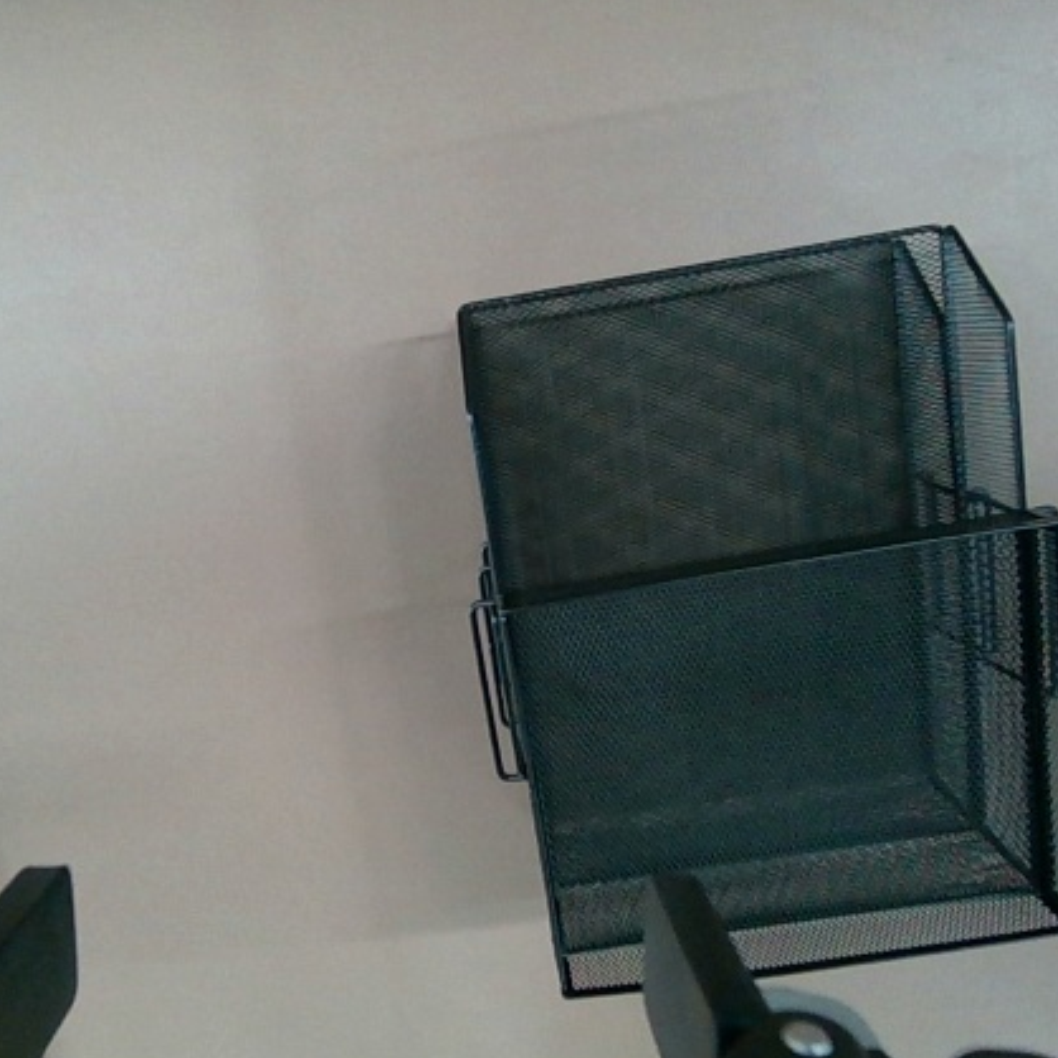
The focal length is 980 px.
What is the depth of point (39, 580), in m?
0.60
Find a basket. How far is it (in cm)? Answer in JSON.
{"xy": [773, 603], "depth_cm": 58.1}
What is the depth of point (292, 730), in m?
0.61
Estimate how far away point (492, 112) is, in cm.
53.6
